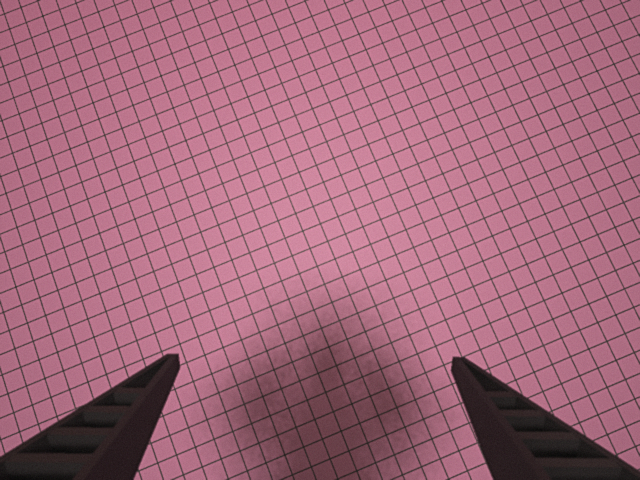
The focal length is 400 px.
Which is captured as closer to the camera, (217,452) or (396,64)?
(217,452)

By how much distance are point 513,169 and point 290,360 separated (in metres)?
0.191

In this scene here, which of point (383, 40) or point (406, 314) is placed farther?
point (383, 40)

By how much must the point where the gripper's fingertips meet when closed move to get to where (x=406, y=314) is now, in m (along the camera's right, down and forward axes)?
(0.056, 0.018, 0.159)

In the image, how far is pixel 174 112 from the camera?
27.2 centimetres

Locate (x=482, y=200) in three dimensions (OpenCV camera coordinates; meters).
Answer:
(0.106, -0.026, 0.261)

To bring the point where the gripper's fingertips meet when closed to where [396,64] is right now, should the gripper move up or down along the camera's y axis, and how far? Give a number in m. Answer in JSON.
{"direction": "up", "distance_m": 0.149}

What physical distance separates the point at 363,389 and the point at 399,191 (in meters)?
0.128

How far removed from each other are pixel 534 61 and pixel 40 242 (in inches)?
13.85

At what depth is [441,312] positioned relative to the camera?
0.254 m

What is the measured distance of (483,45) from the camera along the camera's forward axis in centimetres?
27.3

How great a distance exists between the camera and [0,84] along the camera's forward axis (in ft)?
0.908

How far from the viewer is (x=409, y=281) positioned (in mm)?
256

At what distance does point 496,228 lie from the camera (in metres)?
0.259

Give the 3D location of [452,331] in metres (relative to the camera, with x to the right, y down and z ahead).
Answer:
(0.083, 0.058, 0.252)

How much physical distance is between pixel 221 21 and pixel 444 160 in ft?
0.595

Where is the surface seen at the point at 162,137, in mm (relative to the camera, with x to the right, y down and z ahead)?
(-106, -69, 270)

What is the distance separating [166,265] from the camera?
260 millimetres

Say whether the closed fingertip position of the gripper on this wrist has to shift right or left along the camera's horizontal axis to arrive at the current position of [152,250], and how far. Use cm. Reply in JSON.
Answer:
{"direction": "left", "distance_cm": 10.9}

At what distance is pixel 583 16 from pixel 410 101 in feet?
0.438

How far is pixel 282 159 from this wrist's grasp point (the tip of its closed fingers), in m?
0.192

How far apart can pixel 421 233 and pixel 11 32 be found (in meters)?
0.317

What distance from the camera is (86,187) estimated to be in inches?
10.52

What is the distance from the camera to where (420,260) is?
0.257 m
